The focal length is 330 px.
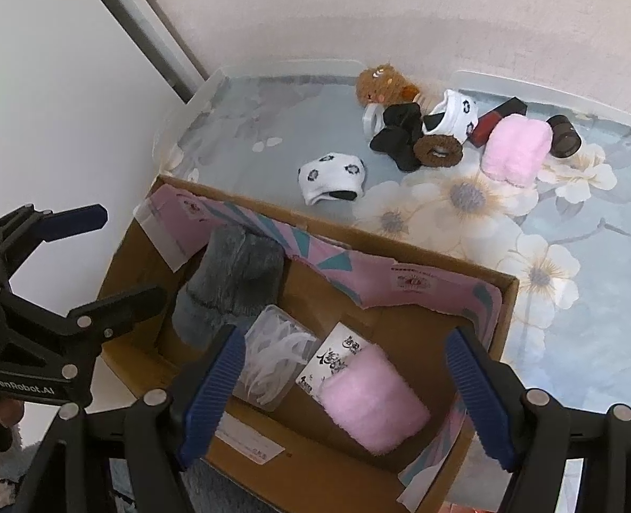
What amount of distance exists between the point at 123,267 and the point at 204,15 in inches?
14.56

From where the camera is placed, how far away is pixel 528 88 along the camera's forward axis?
26.2 centimetres

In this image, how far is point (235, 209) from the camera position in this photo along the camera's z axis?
244 millimetres

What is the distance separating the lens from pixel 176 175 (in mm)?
437

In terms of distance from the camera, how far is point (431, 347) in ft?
0.781

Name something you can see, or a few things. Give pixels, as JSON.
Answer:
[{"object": "clear case", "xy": [273, 361]}]

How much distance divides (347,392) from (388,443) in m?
0.048

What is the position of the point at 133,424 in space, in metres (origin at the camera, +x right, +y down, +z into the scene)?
(-0.047, 0.043, 0.066)

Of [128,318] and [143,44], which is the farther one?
[143,44]

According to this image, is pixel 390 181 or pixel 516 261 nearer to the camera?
pixel 516 261

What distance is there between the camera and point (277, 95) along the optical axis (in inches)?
16.90

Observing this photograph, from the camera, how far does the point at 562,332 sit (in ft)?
0.669

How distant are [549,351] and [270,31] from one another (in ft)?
1.570

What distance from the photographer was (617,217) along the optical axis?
211mm

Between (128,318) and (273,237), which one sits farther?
(273,237)

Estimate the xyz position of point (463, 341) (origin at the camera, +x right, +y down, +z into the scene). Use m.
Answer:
(0.048, 0.029, 0.098)

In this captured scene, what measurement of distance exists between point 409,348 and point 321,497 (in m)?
0.135

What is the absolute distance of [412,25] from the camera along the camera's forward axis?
0.272m
